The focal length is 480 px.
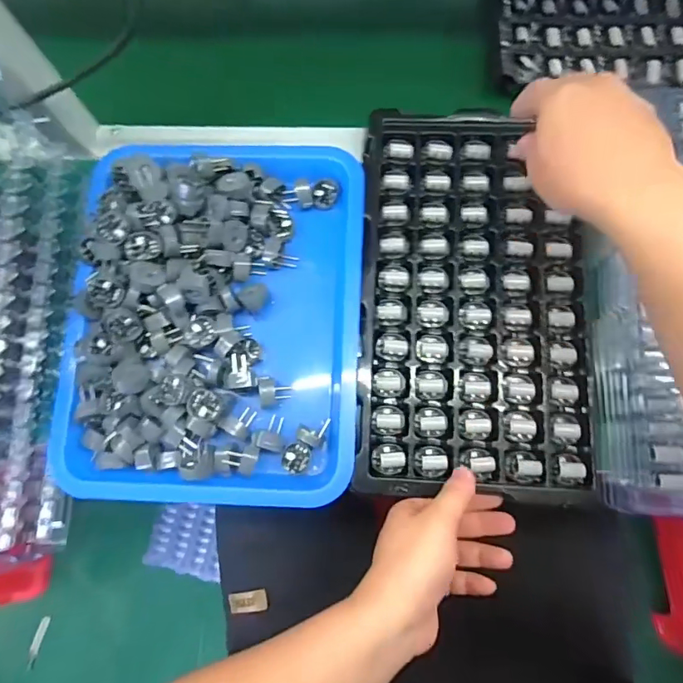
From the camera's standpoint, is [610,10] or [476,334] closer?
[476,334]

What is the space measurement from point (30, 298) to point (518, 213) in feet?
1.430

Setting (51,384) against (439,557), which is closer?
(439,557)

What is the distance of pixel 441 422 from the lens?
415mm

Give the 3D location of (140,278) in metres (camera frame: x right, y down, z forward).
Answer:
(-0.176, -0.055, 0.422)

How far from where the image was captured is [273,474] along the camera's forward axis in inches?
16.71

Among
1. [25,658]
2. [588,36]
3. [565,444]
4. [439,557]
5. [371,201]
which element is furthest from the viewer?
[25,658]

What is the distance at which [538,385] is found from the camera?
41.7 cm

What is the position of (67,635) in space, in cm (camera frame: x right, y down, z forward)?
(-62.8, 67.4, 111.0)

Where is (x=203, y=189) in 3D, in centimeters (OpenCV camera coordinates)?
(-12.8, -14.1, 44.9)

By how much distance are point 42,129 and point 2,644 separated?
128.6 cm

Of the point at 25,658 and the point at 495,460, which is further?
the point at 25,658

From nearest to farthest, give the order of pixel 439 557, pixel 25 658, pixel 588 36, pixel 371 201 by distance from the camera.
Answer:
pixel 439 557, pixel 371 201, pixel 588 36, pixel 25 658

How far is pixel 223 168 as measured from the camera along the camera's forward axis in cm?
45.5

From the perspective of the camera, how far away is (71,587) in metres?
1.138

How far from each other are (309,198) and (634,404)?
1.105ft

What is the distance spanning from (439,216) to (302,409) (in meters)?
0.221

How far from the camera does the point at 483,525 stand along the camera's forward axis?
40.4 centimetres

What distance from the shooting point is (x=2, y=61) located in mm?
386

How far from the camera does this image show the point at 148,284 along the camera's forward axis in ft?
1.397

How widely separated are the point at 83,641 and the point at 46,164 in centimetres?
113.2

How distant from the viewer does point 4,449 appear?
1.240ft
